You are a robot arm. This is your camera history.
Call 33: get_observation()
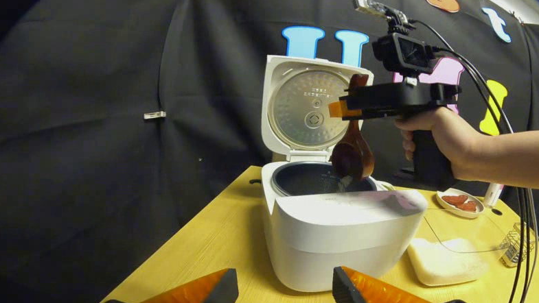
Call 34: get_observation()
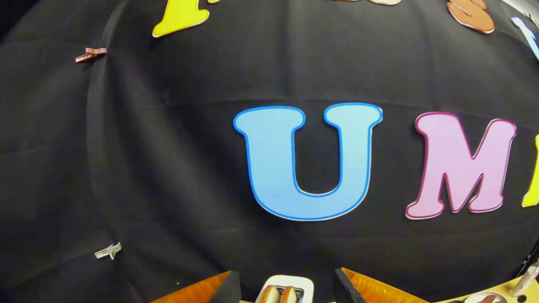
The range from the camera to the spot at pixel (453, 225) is 41.4 cm.
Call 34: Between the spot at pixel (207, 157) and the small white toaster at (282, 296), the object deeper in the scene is the spot at pixel (207, 157).
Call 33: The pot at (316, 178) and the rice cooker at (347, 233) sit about 27.1 cm from each other.
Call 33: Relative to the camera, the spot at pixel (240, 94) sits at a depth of 83.9 cm.
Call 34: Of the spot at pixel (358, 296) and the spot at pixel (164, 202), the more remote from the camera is the spot at pixel (164, 202).
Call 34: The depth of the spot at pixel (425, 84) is 40.3 cm.
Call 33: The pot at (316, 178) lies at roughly 49.9 cm from the camera.
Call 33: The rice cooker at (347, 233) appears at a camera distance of 23.0 cm.
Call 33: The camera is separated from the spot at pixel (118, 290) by 22.7 cm.
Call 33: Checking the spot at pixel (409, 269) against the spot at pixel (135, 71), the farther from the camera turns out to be the spot at pixel (135, 71).
